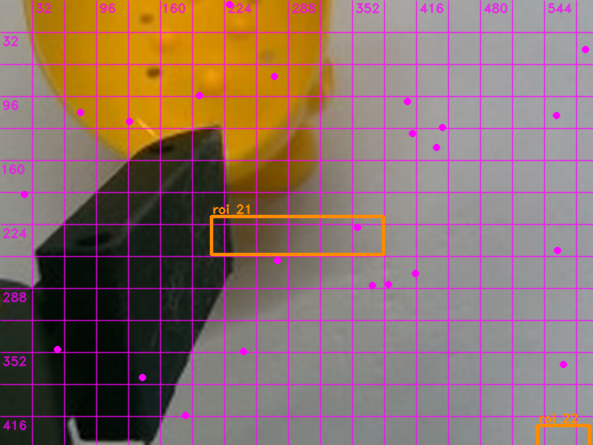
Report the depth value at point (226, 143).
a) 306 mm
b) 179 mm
b

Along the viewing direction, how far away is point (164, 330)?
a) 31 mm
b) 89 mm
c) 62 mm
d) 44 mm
b

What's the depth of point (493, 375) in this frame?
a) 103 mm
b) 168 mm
b

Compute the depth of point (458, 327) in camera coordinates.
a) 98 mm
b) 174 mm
b

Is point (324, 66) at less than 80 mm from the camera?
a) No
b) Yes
a

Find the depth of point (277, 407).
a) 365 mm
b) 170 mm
b

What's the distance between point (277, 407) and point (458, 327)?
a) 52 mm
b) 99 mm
a

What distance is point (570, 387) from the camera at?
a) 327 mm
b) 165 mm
b

